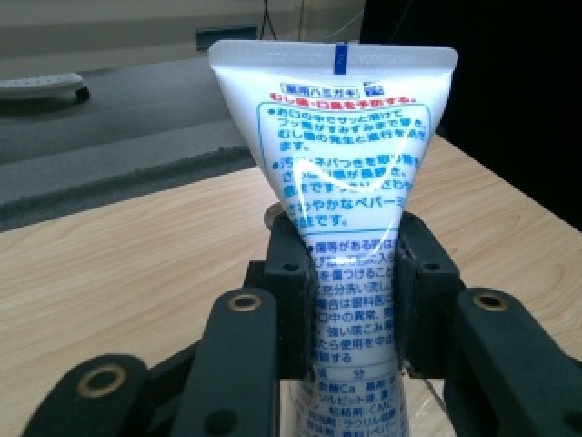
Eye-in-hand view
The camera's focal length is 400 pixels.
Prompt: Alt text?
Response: Robot gripper holding a toothpaste tube

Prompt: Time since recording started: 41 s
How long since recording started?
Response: 41 s

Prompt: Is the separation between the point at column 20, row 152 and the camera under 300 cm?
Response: Yep.

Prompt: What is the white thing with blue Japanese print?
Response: A toothpaste tube

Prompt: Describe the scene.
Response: A black two-jawed gripper holds a white tube covered in blue and red Japanese text above a light wood-grain surface. Behind it are a grey surface with a white object at the left, a pale wall, and a dark area on the right.

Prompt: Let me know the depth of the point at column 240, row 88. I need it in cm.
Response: Its depth is about 9.5 cm.

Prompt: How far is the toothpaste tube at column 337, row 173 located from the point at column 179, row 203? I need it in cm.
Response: That's roughly 28.9 cm.

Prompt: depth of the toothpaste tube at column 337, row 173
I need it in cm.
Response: It's roughly 9.0 cm from the lens.

